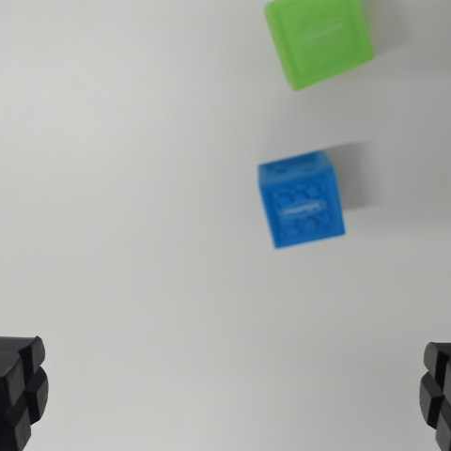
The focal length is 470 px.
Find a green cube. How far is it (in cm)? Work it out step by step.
Location: (321, 37)
Edge pixels: (277, 48), (364, 18)
Size in the image = √((364 - 277)² + (48 - 18)²) = 92 px
Actual size ≈ 5.5 cm
Distance from the camera = focal length × actual size / size in the image = 470 × 5.5 / 92 = 28.1 cm
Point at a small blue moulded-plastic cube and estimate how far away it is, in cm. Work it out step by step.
Location: (298, 185)
Edge pixels: (292, 158), (310, 241)
Size in the image = √((310 - 292)² + (241 - 158)²) = 85 px
Actual size ≈ 6.6 cm
Distance from the camera = focal length × actual size / size in the image = 470 × 6.6 / 85 = 36.5 cm
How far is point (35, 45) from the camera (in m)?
0.35
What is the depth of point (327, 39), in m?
0.30
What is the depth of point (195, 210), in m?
0.40
